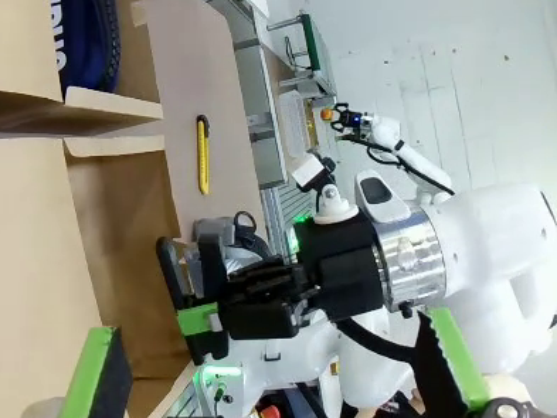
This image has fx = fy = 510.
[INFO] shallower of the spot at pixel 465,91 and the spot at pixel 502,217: The spot at pixel 502,217
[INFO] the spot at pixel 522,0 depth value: 3.2 meters
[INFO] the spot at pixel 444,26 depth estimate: 3.4 meters
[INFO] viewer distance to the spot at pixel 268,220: 2.1 meters
